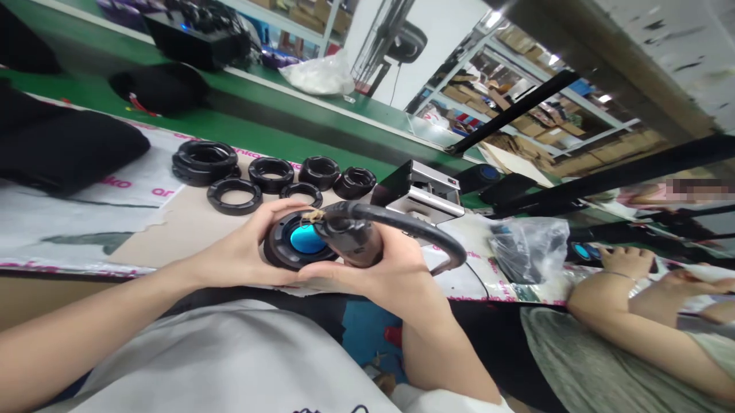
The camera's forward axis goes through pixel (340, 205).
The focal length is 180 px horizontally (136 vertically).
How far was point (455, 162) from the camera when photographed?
0.868 meters

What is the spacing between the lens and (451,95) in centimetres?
163.3

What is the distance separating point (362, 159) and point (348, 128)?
22.0 centimetres

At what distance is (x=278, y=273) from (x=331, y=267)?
62mm

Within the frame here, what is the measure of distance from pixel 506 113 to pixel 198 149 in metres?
0.947

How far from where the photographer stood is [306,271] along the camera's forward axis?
155 mm

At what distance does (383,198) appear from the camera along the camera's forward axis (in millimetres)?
452

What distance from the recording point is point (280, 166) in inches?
13.99

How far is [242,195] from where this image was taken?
0.336 m

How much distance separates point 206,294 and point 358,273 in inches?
17.28

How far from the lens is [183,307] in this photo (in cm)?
36.1

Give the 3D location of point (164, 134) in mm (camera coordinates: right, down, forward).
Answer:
(-331, -176, 338)

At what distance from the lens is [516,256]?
17.80 inches

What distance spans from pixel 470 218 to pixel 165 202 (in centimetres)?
74.7

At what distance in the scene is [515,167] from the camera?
1004 millimetres

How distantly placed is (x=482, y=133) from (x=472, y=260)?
0.666m

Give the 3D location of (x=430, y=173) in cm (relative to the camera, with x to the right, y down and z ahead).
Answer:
(19.1, -8.8, 38.0)

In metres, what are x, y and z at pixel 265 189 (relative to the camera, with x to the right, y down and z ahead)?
(-0.145, -0.038, 0.350)

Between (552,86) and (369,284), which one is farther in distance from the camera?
(552,86)
